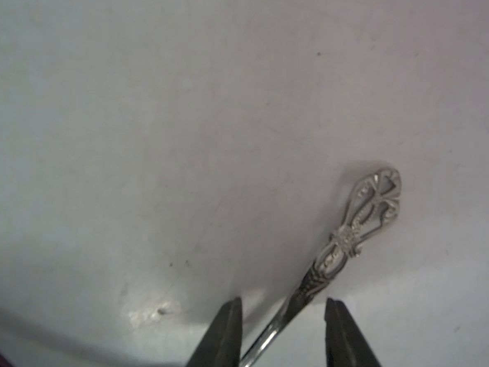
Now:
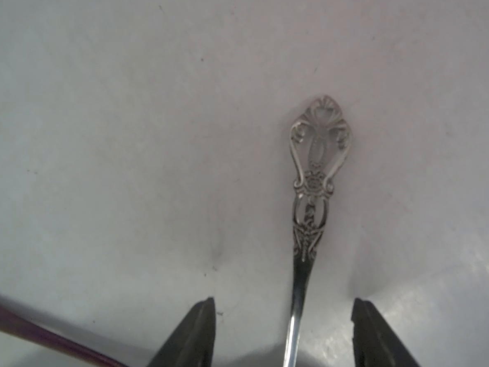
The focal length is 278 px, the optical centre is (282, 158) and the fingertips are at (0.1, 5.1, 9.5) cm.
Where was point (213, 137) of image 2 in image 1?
[281, 135]
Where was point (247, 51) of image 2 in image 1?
[363, 83]
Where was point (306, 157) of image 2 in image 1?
[354, 212]
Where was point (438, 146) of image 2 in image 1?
[439, 258]
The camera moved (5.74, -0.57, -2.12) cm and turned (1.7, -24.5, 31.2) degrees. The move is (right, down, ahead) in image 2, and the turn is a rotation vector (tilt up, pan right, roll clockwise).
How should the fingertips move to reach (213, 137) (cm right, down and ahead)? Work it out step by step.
Same point in image 1: (281, 135)
Lens distortion: small
Corrected for the turn = (281, 135) rotated by (-1.7, 24.5, -31.2) degrees = (390, 112)
Parallax in x = 390 - 213 = 177 px
Pixels from centre = 390 - 282 = 108 px
Depth = (focal length · move right - pixels from centre · move ahead) / parallax = (278 · 5.74 - 108 · (-2.12)) / 177 = (1595.72 - (-228.96)) / 177 = 1824.68 / 177 = 10.3 cm
Right of the camera = (x - centre x) · depth / focal length = (213 - 282) · 10.3 / 278 = -2.6 cm
Down from the camera = (y - centre y) · depth / focal length = (137 - 158) · 10.3 / 278 = -0.8 cm
From the fingertips = (right, down, depth) - fingertips = (-2.6, -0.8, 10.3) - (0.1, 5.1, 9.5) = (-2.7, -5.9, 0.8) cm
Between the fingers? no
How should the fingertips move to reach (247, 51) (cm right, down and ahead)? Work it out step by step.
Same point in image 1: (363, 83)
Lens distortion: small
Corrected for the turn = (363, 83) rotated by (-1.7, 24.5, -31.2) degrees = (446, 4)
Parallax in x = 446 - 247 = 199 px
Pixels from centre = 446 - 282 = 164 px
Depth = (focal length · move right - pixels from centre · move ahead) / parallax = (278 · 5.74 - 164 · (-2.12)) / 199 = (1595.72 - (-347.68)) / 199 = 1943.4 / 199 = 9.8 cm
Right of the camera ≈ -1.2 cm
Down from the camera ≈ -3.5 cm
From the fingertips = (right, down, depth) - fingertips = (-1.2, -3.5, 9.8) - (0.1, 5.1, 9.5) = (-1.3, -8.6, 0.3) cm
Between the fingers? no
